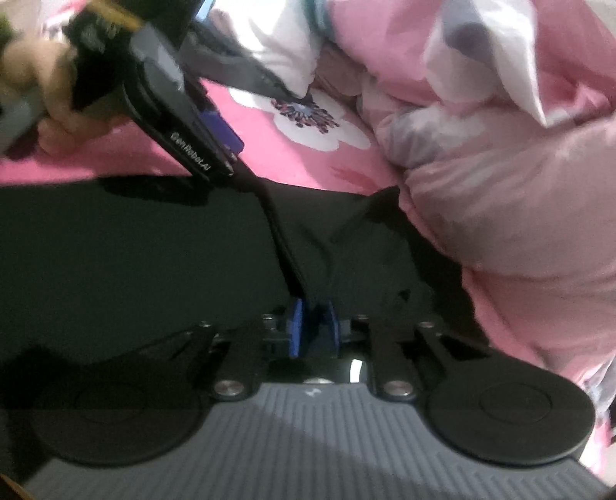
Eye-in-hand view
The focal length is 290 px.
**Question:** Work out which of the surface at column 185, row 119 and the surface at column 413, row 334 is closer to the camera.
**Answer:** surface at column 413, row 334

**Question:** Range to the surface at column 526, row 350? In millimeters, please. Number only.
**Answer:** 306

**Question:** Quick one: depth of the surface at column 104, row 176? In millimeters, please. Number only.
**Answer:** 154

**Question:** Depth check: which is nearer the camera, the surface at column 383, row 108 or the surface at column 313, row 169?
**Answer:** surface at column 313, row 169

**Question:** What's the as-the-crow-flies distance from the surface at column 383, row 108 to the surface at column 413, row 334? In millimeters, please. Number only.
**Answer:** 383

